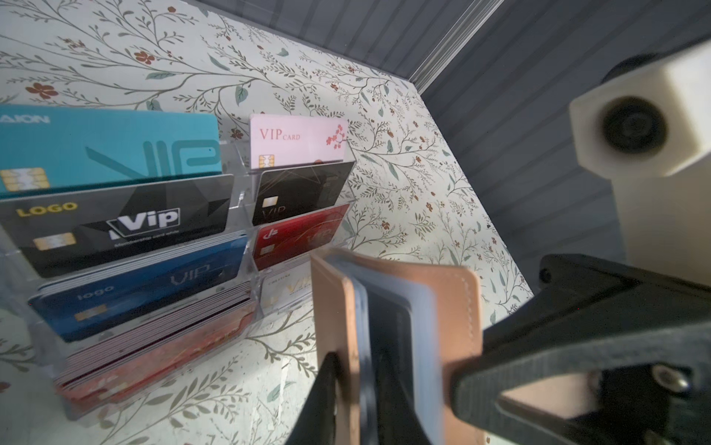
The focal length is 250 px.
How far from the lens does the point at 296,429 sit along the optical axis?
0.06 m

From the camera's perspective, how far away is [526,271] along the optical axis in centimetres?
58.8

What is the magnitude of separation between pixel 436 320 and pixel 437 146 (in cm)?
55.1

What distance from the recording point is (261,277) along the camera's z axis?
0.586 ft

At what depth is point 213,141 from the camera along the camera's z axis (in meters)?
0.15

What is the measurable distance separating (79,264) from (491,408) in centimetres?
19.4

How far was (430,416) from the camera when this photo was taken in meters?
0.09

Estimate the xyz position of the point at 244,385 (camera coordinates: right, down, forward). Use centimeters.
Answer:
(-8.4, 11.4, 18.8)

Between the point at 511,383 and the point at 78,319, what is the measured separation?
0.19 m

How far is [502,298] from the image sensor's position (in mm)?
454

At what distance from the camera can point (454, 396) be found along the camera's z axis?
0.09m

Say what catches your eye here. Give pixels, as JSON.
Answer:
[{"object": "clear rack", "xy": [246, 200]}]

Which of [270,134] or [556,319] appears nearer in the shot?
[556,319]

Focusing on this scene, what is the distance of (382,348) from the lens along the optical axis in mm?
89

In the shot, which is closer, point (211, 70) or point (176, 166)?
point (176, 166)

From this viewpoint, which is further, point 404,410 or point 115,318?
point 115,318

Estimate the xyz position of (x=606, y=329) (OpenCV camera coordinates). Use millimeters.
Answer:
(79, 31, 79)

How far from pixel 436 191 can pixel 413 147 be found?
0.10m
